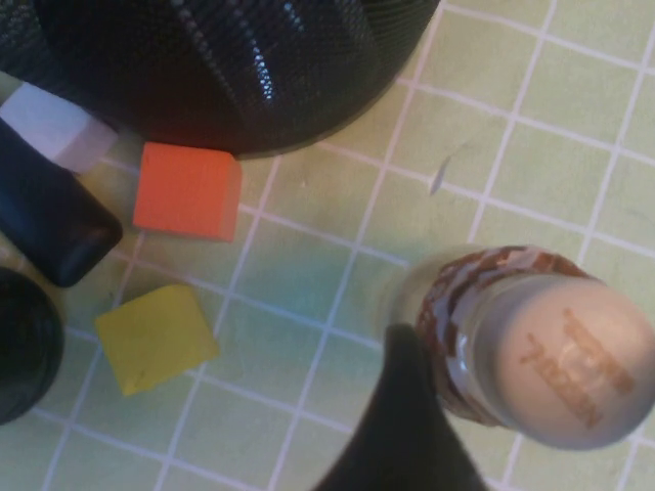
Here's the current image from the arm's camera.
How far is the surface at [321, 99] from where the picture was taken? 0.253 m
Tell me how far into the scene the surface at [329, 395] sits, measured from the camera. 0.286 m
Tell me the distance from the camera to the surface at [546, 292]. 0.117 m
What depth would a depth sensor at the camera report for the surface at [562, 185]? 0.289 m
What depth does the camera see the surface at [23, 141] at? 0.285 m
Please tell me the depth of the surface at [520, 370] as seen from the camera. 0.113 m
